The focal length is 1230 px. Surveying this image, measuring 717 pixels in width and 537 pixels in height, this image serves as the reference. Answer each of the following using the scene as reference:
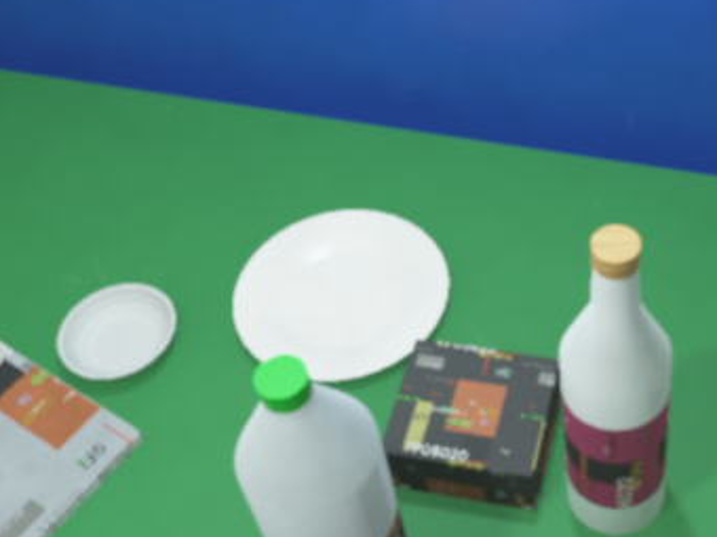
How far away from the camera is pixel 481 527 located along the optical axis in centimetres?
96.6

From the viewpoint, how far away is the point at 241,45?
1.304 m

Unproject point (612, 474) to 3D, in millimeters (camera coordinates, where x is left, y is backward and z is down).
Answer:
(-181, -875, 148)

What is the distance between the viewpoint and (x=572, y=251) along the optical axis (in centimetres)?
112.7

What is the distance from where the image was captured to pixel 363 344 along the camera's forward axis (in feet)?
3.581

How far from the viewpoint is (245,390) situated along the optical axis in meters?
1.087

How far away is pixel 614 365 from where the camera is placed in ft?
2.590

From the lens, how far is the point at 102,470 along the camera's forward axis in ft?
3.437

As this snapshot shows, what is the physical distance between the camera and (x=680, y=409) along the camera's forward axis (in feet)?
3.288

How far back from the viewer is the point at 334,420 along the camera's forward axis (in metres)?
0.727
